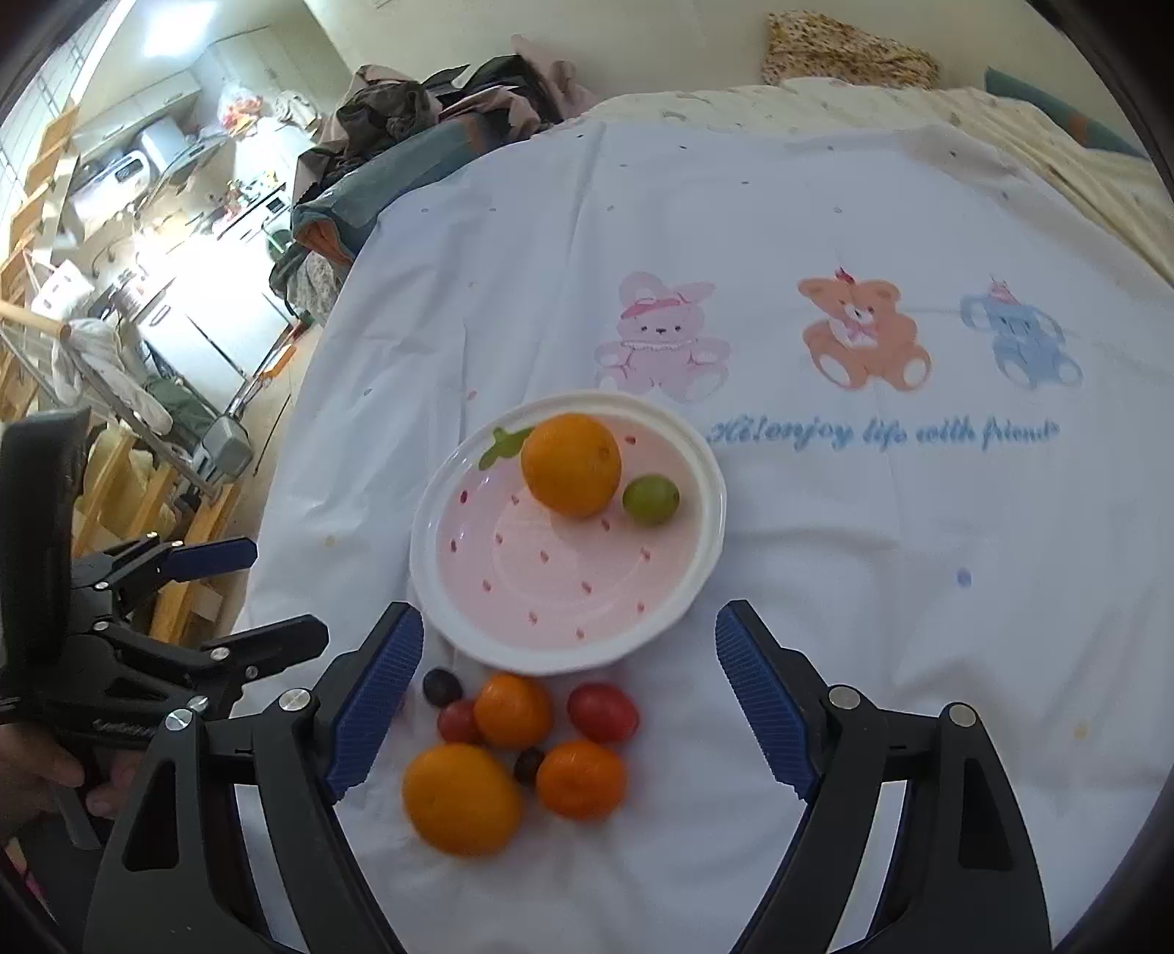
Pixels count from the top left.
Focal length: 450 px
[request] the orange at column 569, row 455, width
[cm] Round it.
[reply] Roughly 6 cm.
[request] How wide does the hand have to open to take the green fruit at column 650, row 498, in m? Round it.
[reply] Roughly 0.03 m.
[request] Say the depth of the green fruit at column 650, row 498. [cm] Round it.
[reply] Roughly 26 cm.
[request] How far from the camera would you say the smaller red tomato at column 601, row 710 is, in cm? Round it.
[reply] Roughly 20 cm.
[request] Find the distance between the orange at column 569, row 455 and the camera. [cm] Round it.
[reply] Roughly 26 cm.
